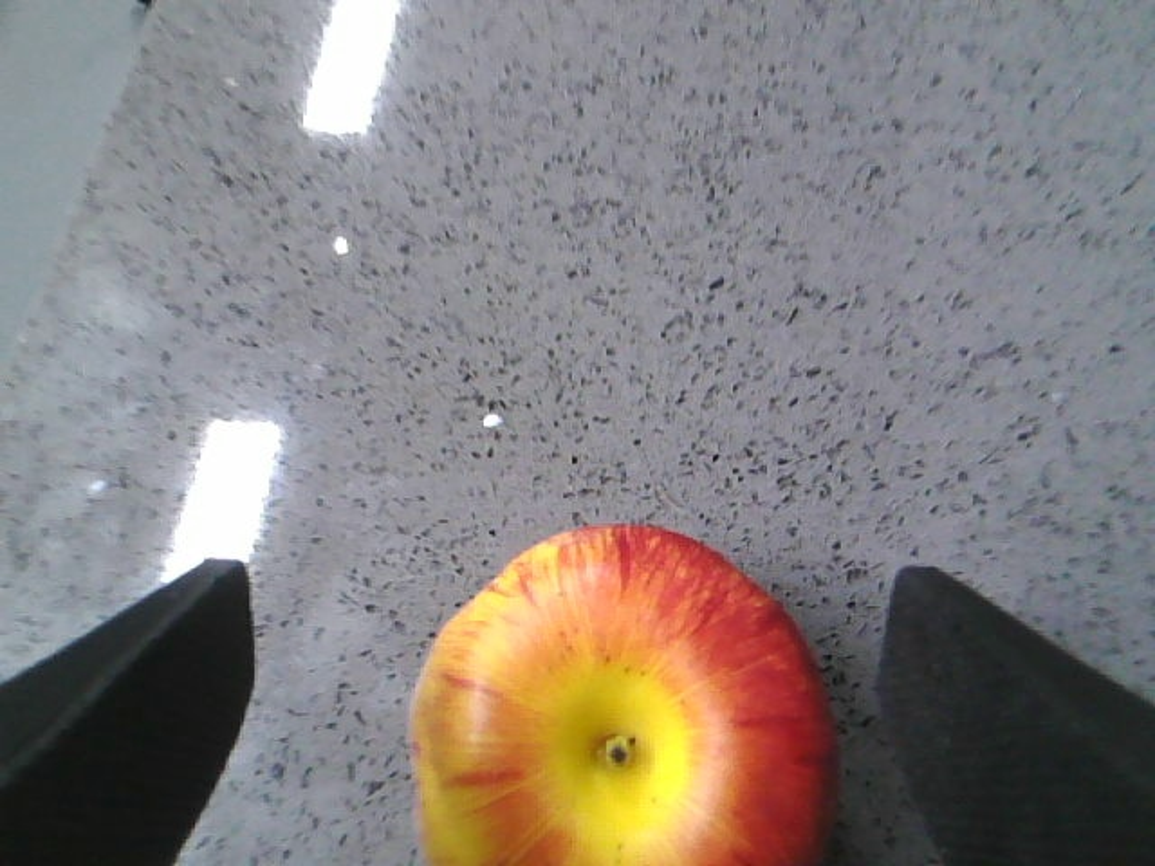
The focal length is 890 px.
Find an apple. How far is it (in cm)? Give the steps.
Position in the image: (619, 708)
Edge pixels: (415, 695), (823, 695)
Size in pixels = 823 - 415 = 408 px
Real size ≈ 6.4 cm
Depth = focal length · real size / size in pixels = 890 · 6.4 / 408 = 14.0 cm
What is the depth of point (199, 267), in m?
0.24
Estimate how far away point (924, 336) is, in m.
0.22
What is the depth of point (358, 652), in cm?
20.3
